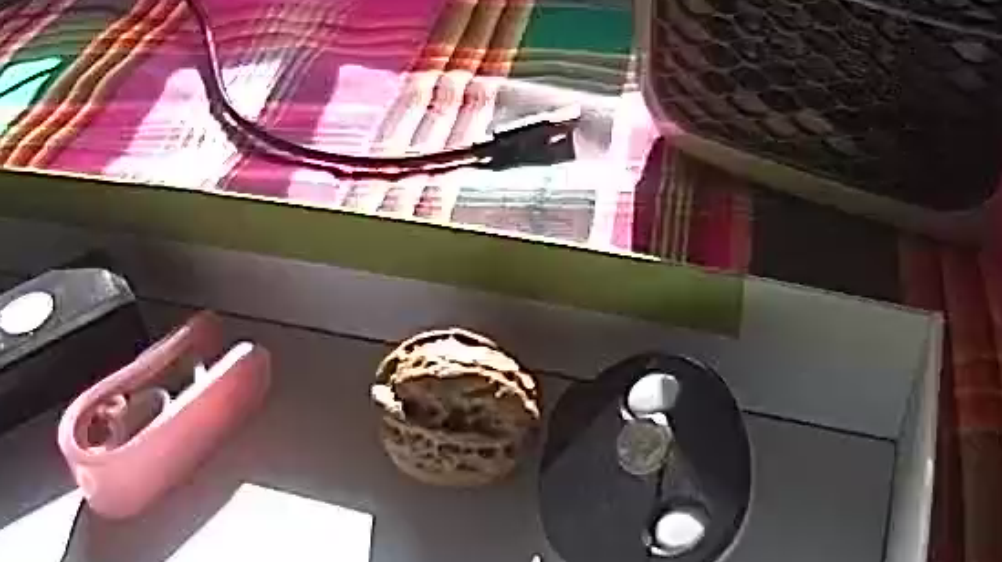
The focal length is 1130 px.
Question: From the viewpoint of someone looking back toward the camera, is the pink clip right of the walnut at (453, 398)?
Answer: Yes

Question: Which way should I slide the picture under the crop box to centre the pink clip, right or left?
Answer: Right

